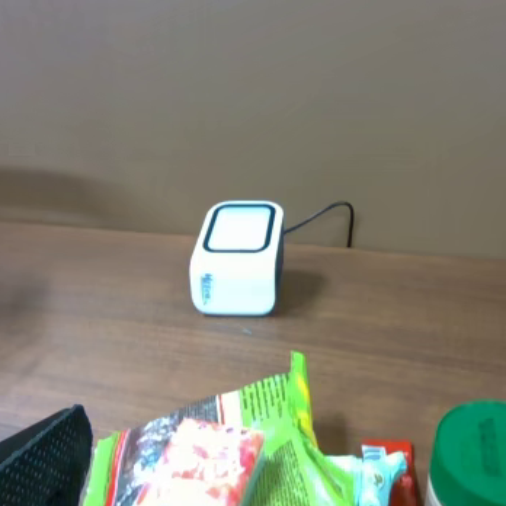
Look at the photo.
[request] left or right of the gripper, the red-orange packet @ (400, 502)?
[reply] Right.
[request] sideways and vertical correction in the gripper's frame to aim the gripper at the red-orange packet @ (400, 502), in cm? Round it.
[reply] 5 centimeters to the right; 17 centimeters down.
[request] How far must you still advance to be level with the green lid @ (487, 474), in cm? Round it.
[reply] 8 centimeters.
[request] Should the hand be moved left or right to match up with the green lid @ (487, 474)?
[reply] Right.
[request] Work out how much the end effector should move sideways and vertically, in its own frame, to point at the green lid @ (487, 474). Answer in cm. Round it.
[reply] 8 centimeters to the right; 10 centimeters down.
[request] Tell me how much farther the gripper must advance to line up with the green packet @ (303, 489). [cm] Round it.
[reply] 10 centimeters.
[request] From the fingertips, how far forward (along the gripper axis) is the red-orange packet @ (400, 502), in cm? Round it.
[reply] 12 centimeters.
